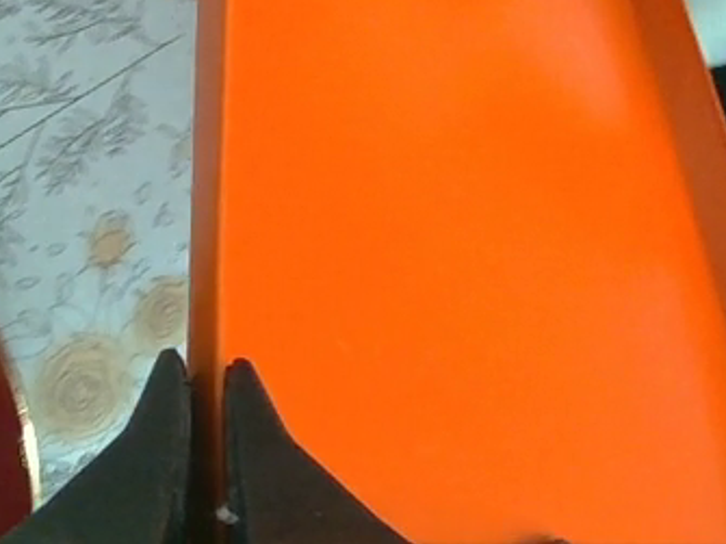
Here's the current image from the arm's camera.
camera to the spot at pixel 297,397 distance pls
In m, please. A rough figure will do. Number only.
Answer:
0.16
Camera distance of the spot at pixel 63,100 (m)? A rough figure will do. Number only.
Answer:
0.31
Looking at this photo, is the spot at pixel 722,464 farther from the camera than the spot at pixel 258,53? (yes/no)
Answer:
yes
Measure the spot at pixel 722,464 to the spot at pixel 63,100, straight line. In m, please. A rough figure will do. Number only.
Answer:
0.23
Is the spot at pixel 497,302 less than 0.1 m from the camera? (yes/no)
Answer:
no
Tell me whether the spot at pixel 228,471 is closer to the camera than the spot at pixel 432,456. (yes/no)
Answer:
yes
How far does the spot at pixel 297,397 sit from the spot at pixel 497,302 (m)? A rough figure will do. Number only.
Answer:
0.07
